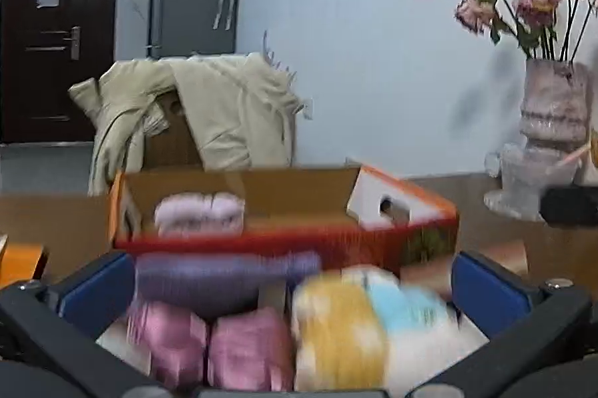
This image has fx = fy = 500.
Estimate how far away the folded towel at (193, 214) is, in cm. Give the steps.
Actual size: about 10.5 cm
Endpoints: (153, 216), (244, 212)
Apparent size = sqrt((244 - 153)^2 + (216 - 212)^2) = 91 px
Distance from the camera = focal length * actual size / apparent size = 500 * 10.5 / 91 = 57.7 cm
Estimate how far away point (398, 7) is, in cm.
149.8
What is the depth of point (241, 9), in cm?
316.1
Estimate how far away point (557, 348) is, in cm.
7.4
